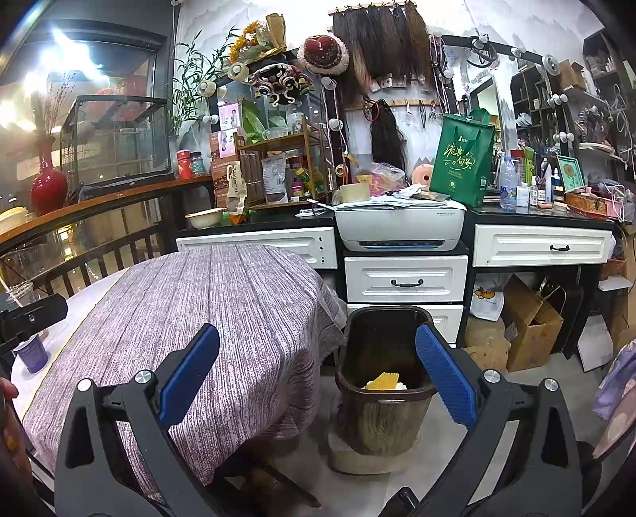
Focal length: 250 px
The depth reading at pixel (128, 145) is 1.075 m.
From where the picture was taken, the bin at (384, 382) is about 0.631 m away.
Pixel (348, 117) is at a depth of 1.016 m.
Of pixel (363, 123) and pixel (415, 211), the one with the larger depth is pixel (363, 123).
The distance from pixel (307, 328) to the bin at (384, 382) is 0.469 m.
